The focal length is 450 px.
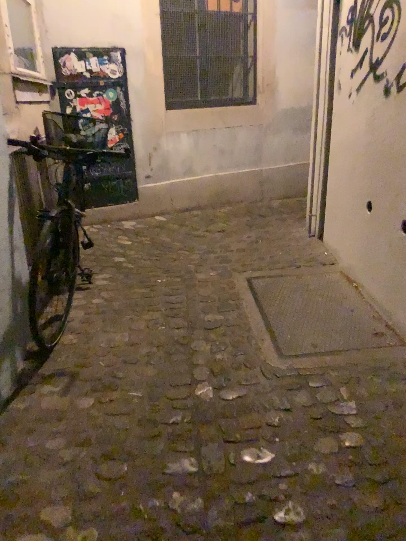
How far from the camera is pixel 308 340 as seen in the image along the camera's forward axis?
7.45 ft

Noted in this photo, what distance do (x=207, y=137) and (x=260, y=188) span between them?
81 centimetres

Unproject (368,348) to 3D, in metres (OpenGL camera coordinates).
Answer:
(0.80, -0.41, -2.18)

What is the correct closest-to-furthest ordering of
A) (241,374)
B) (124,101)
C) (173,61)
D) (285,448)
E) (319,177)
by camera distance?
(285,448)
(241,374)
(319,177)
(124,101)
(173,61)

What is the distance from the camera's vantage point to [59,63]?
3.44 metres

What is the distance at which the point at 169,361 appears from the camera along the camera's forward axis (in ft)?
7.18

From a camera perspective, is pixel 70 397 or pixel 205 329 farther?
pixel 205 329

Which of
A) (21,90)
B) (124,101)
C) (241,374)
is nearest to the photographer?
(241,374)

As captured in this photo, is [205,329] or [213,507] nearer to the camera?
[213,507]

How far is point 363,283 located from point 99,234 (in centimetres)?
213

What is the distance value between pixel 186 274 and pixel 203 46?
92.3 inches

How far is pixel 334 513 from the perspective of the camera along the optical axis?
1418 millimetres

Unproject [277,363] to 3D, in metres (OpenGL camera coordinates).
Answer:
(0.35, -0.47, -2.12)

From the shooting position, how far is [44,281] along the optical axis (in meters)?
2.15

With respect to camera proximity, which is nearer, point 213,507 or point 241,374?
point 213,507

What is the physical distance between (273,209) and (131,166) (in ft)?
4.86

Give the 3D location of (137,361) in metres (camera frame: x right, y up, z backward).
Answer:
(-0.31, -0.47, -2.19)

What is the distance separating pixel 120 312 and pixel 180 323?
1.19 feet

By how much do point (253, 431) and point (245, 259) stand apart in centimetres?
164

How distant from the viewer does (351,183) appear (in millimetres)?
2828

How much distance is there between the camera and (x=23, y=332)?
6.83ft

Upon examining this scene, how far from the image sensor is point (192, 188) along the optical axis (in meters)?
4.39

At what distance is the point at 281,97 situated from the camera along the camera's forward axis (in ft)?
15.2
